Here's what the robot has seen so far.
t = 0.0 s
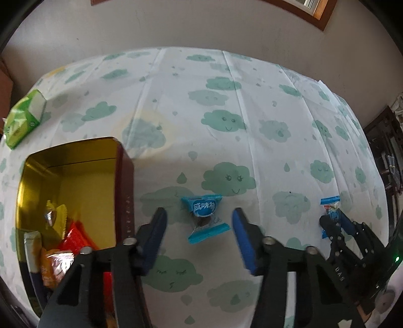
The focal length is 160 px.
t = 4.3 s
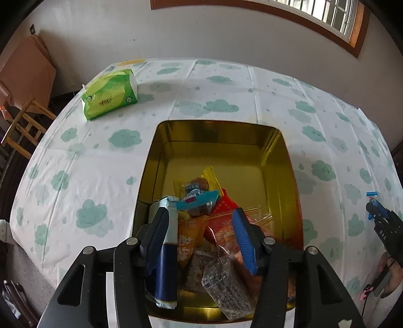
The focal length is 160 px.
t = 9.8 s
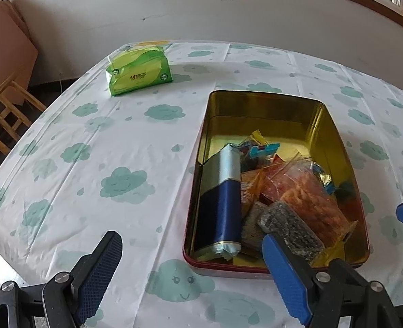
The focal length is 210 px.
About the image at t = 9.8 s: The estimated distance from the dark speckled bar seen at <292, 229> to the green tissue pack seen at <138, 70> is thirty-nine centimetres.
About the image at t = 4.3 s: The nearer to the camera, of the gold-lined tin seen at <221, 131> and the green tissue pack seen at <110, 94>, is the gold-lined tin.
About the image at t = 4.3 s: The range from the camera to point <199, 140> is twenty-three centimetres.
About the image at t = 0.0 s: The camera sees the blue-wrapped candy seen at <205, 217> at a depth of fourteen centimetres.
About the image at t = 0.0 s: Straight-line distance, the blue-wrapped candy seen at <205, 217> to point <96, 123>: twenty-two centimetres.
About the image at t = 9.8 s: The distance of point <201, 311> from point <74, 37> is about one hundred ninety-six centimetres.
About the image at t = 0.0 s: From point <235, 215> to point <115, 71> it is thirty-seven centimetres.
